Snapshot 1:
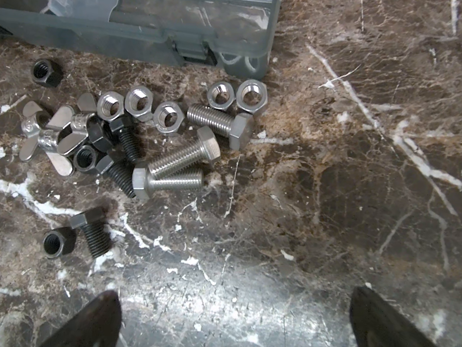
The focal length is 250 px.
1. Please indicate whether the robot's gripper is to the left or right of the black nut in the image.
right
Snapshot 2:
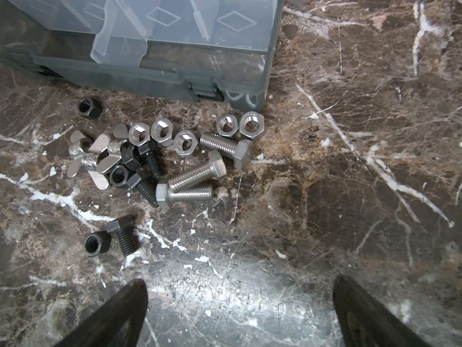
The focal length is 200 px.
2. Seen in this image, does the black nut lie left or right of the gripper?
left
